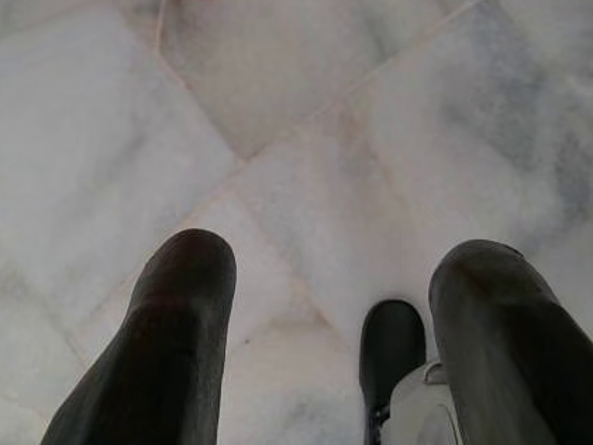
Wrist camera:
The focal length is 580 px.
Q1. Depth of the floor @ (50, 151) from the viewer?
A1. 67.9 cm

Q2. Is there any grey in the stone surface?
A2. Yes, there are grey patches.

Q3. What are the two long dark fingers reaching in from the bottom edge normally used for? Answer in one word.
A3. Gripping

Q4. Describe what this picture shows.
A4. Two dark, rounded gripper fingers and a smaller black and pale part reach in from the bottom of the view over a bare, marble-like tiled surface.

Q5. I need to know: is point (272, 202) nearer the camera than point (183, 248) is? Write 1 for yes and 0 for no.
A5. 0

